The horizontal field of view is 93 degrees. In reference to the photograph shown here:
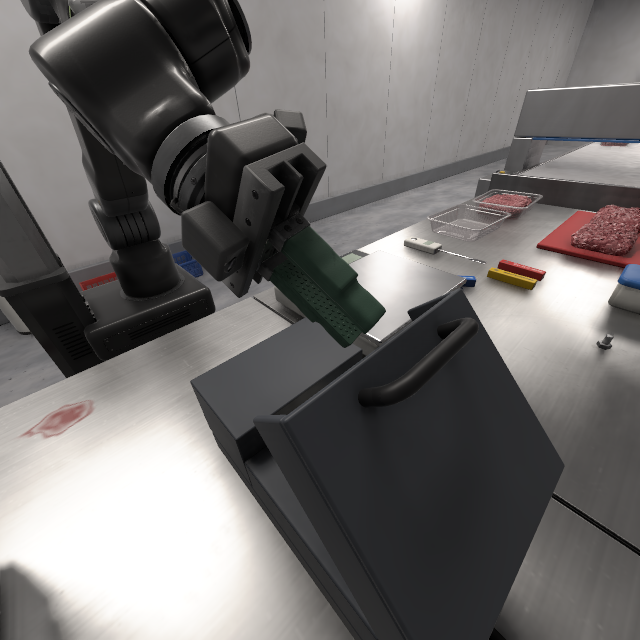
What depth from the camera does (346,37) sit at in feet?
10.768

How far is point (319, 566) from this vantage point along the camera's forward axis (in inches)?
8.79

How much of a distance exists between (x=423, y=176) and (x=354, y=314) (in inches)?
233.87

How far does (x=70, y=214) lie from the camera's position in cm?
232.6

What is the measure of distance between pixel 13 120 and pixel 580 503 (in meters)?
3.166

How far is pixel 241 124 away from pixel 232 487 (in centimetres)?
36.3

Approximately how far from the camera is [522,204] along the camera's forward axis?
1068 mm

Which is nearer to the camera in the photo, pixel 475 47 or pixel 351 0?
pixel 351 0

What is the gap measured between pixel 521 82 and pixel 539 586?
9.080m

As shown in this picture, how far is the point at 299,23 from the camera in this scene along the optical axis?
9.499 ft

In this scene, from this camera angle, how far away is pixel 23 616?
269 mm

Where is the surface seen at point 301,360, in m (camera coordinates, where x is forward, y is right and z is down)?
(0.342, -0.021, 0.046)

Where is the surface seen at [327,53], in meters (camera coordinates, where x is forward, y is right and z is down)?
(3.209, 0.080, -2.848)

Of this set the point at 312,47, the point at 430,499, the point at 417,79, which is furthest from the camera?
the point at 417,79

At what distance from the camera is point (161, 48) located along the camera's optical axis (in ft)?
0.598

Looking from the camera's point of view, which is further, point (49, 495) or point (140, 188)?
point (140, 188)

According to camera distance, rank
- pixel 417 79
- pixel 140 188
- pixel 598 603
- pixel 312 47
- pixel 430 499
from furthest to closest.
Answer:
1. pixel 417 79
2. pixel 312 47
3. pixel 140 188
4. pixel 598 603
5. pixel 430 499

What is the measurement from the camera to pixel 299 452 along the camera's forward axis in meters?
0.140

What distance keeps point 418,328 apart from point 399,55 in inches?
201.54

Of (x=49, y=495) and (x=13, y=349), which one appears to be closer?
(x=49, y=495)

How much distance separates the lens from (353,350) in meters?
0.352

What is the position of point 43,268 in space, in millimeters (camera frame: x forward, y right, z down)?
(613, -564, -105)

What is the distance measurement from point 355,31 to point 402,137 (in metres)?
1.558
